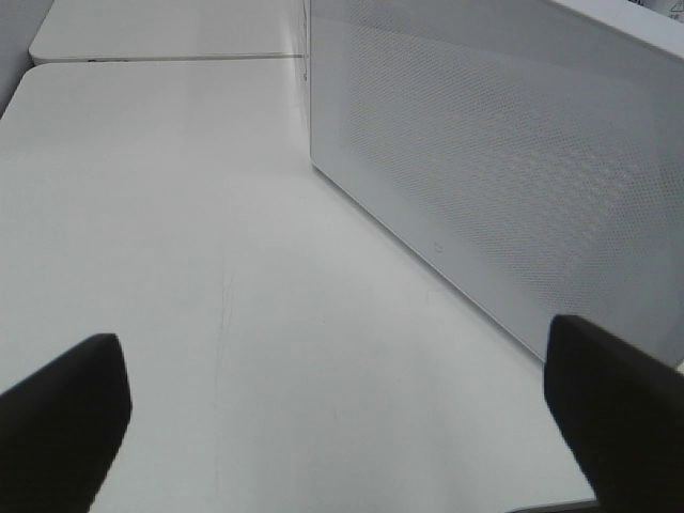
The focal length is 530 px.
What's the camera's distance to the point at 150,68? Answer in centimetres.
67.1 cm.

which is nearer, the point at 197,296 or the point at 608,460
The point at 608,460 is the nearer one.

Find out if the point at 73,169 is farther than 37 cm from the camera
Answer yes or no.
Yes

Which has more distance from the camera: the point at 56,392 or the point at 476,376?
The point at 476,376, it's more distant.

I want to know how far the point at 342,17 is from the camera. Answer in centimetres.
I'd say 39.9 cm.

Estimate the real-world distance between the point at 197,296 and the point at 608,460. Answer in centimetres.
Best guess: 37.5 cm.

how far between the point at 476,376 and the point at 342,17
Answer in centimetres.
The distance is about 28.6 cm.

